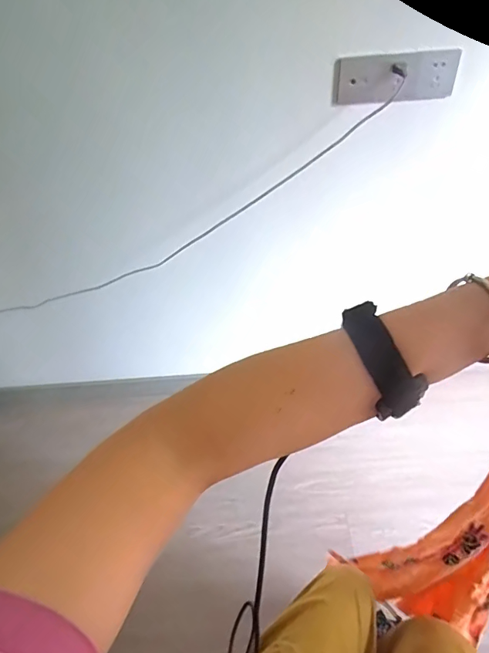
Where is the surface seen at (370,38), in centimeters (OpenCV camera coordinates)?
(27.8, -63.4, 95.2)

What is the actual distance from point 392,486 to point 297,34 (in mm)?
1156

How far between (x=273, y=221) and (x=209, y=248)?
17.3 centimetres

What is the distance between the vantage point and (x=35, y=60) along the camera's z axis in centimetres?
56.5

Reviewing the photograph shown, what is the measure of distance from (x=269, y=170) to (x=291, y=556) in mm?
1035

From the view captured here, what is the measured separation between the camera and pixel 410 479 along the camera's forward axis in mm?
1246

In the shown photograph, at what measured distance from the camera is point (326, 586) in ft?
2.061

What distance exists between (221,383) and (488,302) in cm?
16.2

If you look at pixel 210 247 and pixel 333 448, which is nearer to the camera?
pixel 210 247

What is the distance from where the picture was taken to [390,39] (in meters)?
0.970

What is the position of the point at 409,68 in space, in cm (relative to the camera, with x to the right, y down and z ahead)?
(34.1, -53.5, 89.6)

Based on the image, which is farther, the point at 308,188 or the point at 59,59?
the point at 308,188

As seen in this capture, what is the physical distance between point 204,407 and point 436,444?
1.193 metres

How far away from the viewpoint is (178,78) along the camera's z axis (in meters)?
0.810

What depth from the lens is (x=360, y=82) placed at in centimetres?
92.0

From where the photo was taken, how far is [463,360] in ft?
0.853

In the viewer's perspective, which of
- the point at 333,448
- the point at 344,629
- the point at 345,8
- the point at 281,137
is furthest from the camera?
the point at 333,448

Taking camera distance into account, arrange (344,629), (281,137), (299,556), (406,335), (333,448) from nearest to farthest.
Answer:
(406,335) < (344,629) < (281,137) < (299,556) < (333,448)

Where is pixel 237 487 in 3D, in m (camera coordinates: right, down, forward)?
(-0.019, 0.467, 1.257)

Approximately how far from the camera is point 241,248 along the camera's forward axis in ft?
3.582

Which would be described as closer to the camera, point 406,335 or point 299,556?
point 406,335

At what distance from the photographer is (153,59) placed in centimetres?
74.9

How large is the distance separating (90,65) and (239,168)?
45.7cm
